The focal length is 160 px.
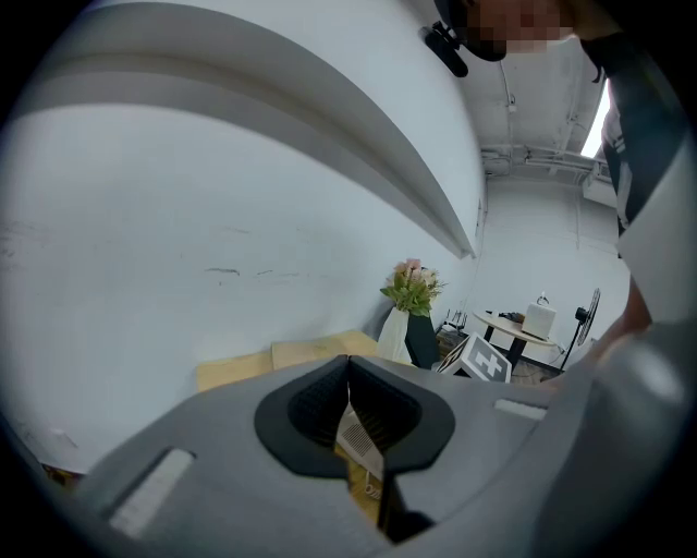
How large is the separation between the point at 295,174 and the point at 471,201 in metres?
1.73

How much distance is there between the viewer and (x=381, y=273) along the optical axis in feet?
2.59

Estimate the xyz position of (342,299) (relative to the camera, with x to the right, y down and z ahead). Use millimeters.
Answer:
(-26, 88, 645)

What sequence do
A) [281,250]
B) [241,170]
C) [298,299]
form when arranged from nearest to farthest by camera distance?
[241,170], [281,250], [298,299]

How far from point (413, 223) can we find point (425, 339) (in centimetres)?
67.6

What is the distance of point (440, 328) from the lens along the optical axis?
2.13m

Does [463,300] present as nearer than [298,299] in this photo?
No

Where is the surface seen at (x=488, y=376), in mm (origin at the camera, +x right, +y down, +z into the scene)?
(132, 95, 114)

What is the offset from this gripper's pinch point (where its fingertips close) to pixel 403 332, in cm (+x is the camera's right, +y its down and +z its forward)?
(14.9, 10.9, 34.0)

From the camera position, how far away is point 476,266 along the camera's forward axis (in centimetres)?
262.1

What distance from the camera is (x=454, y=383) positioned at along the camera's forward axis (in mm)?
65

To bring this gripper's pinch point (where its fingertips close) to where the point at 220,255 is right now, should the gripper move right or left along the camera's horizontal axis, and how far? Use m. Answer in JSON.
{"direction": "left", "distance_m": 0.311}

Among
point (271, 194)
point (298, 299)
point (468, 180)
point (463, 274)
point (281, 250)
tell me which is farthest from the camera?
point (463, 274)

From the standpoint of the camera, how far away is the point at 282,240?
1.401ft

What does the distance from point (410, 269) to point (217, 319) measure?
20.63 inches

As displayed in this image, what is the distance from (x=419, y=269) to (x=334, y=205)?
33.2 cm

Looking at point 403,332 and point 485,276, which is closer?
point 403,332

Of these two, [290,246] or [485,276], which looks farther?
[485,276]

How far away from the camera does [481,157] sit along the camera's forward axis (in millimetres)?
1893

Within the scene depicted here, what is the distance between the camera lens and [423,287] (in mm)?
421

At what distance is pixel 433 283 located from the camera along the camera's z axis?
443mm

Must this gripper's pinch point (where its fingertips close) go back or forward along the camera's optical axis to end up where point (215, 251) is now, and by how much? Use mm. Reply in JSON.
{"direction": "forward", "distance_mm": 207}

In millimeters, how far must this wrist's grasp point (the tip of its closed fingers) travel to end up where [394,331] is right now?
370

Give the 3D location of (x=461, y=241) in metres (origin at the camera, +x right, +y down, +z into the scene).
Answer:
(1.314, -0.418, 1.691)

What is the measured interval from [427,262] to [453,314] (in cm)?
173.3

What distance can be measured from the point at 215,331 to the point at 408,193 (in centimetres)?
99.3

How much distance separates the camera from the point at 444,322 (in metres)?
2.25
